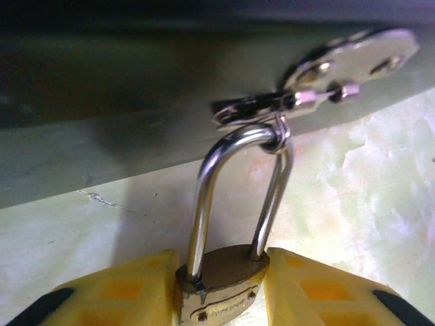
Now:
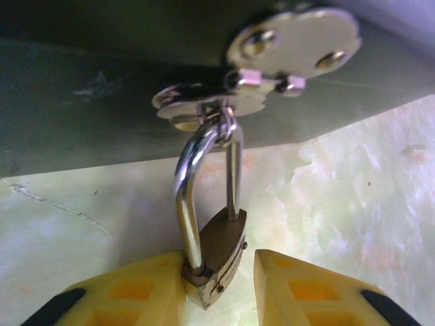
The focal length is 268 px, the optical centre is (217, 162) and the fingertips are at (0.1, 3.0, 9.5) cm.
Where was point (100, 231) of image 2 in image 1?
[161, 229]
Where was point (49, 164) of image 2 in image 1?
[116, 174]
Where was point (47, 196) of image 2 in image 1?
[117, 201]
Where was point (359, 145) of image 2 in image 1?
[420, 118]
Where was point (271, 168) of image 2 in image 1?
[321, 155]
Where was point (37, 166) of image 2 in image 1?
[107, 177]
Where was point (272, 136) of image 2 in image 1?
[321, 122]
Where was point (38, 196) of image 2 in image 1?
[110, 202]
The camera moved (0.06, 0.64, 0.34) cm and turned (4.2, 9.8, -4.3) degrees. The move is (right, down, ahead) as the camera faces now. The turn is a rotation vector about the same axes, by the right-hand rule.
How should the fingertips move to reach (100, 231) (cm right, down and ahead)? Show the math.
In image 1: (161, 229)
Lens distortion: small
Corrected for the turn = (161, 229) rotated by (-4.2, -9.8, 4.3) degrees = (103, 248)
Disparity in y = 248 - 231 = 17 px
Pixels from centre = 248 - 162 = 86 px
Depth = (focal length * move down - pixels from centre * move ahead) / disparity = (268 * 0.64 - 86 * 0.34) / 17 = (171.52 - 29.24) / 17 = 142.28 / 17 = 8.4 cm
Right of the camera = (x - centre x) * depth / focal length = (100 - 217) * 8.4 / 268 = -3.7 cm
Down from the camera = (y - centre y) * depth / focal length = (231 - 162) * 8.4 / 268 = 2.2 cm
Offset = (right, down, depth) - fingertips = (-3.7, 2.2, 8.4) - (0.1, 3.0, 9.5) = (-3.8, -0.8, -1.1) cm
Would the fingertips close on that exact spot? maybe
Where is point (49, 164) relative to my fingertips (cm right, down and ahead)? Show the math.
In image 1: (116, 174)
Lens distortion: small
Corrected for the turn = (116, 174) rotated by (-4.2, -9.8, 4.3) degrees = (57, 186)
Disparity in y = 186 - 164 = 22 px
Pixels from centre = 186 - 162 = 24 px
Depth = (focal length * move down - pixels from centre * move ahead) / disparity = (268 * 0.64 - 24 * 0.34) / 22 = (171.52 - 8.16) / 22 = 163.36 / 22 = 7.4 cm
Right of the camera = (x - centre x) * depth / focal length = (49 - 217) * 7.4 / 268 = -4.6 cm
Down from the camera = (y - centre y) * depth / focal length = (164 - 162) * 7.4 / 268 = 0.1 cm
Offset = (right, down, depth) - fingertips = (-4.6, 0.1, 7.4) - (0.1, 3.0, 9.5) = (-4.7, -2.9, -2.1) cm
Would the fingertips close on that exact spot? no
